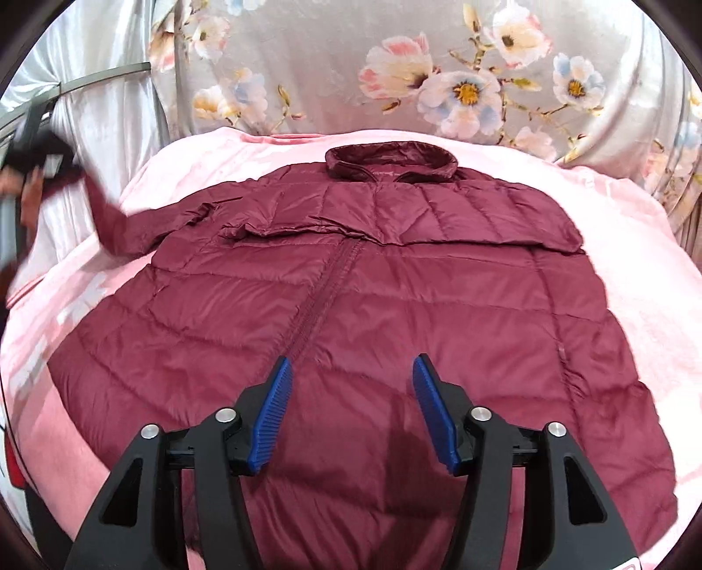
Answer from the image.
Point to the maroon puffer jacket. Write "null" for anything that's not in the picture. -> column 351, row 307
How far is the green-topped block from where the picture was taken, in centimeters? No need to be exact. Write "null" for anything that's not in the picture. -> null
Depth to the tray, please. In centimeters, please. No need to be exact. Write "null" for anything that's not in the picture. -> null
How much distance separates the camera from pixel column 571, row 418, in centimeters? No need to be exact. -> 10 centimetres
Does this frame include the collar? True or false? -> true
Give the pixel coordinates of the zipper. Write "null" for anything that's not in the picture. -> column 325, row 298
